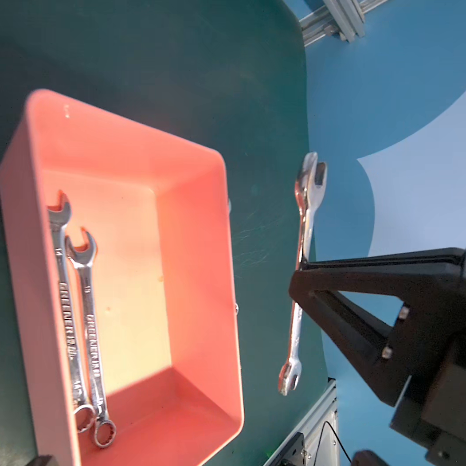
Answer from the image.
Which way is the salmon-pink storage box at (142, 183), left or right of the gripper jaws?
Left, that's it.

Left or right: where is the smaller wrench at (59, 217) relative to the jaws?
It's left for the smaller wrench at (59, 217).

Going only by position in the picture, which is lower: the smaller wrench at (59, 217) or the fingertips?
In the picture, the fingertips appear lower than the smaller wrench at (59, 217).

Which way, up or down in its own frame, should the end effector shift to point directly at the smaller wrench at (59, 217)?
It's up in the gripper's frame.

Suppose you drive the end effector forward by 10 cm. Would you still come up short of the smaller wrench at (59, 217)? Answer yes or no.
Yes

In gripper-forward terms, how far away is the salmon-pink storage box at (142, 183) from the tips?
Around 0.226 m to go.

